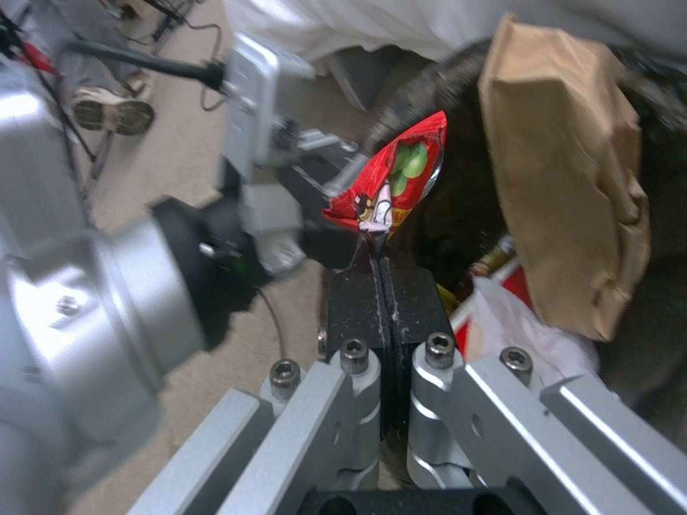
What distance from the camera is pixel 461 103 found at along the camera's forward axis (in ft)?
0.782

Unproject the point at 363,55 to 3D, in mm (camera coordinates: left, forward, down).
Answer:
(-40, 757, -331)

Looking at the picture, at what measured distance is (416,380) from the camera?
0.095 m

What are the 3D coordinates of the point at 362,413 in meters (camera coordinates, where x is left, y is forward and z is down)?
(-0.004, 0.091, 0.031)

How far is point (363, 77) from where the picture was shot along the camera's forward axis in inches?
30.77

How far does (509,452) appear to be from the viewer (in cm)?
6.9

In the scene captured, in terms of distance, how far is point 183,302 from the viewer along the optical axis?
0.607 ft

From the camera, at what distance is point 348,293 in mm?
118

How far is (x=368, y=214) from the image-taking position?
0.135 meters

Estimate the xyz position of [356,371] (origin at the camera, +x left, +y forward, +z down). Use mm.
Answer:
(-3, 92, 23)

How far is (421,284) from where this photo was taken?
12.0 cm

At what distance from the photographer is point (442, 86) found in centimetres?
23.1
